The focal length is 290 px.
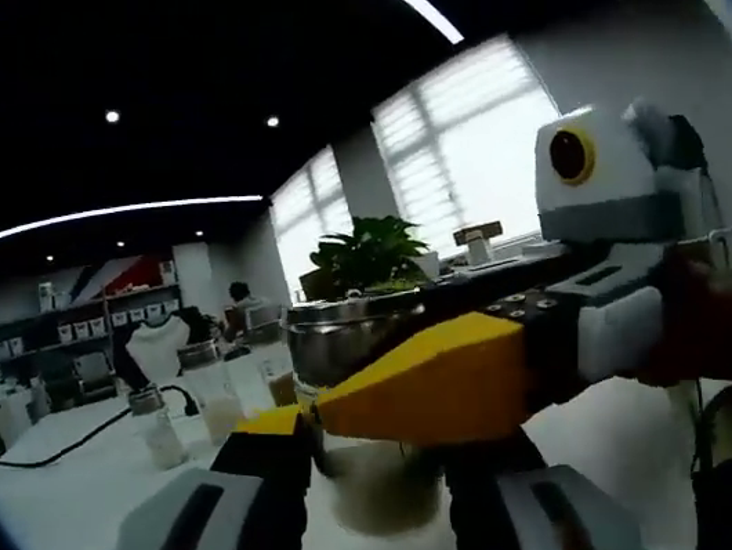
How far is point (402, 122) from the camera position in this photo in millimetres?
2560

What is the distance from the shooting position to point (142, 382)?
802mm

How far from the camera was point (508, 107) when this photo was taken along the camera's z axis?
1.855 meters

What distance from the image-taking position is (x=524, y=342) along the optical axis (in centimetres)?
5.2

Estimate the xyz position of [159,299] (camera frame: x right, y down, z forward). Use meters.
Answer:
(-3.403, 0.382, 3.888)

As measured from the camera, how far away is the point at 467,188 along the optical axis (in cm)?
226.3

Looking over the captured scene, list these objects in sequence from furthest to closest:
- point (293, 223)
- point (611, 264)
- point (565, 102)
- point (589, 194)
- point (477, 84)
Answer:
point (293, 223) > point (477, 84) > point (565, 102) > point (589, 194) > point (611, 264)

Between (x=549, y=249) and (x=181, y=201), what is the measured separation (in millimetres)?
3949

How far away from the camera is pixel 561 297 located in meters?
0.060

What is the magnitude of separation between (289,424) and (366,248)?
82.7cm

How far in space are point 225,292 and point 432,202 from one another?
4.028 m

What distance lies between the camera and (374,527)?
0.080 m

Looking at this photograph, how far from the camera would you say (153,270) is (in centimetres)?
400.4

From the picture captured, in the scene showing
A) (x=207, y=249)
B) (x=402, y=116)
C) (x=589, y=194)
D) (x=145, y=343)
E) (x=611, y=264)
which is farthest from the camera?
(x=207, y=249)

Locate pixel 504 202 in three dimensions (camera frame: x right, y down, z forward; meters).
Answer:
(1.095, -0.580, 2.068)

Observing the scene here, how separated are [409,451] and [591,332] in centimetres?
6.5

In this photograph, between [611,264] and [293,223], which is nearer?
[611,264]

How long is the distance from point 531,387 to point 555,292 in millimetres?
28

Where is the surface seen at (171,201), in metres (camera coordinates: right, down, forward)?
(-2.462, -0.933, 2.995)

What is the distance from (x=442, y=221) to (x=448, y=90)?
124.0 cm

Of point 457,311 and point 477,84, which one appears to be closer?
point 457,311

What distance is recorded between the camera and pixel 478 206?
7.312ft

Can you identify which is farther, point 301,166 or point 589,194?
point 301,166
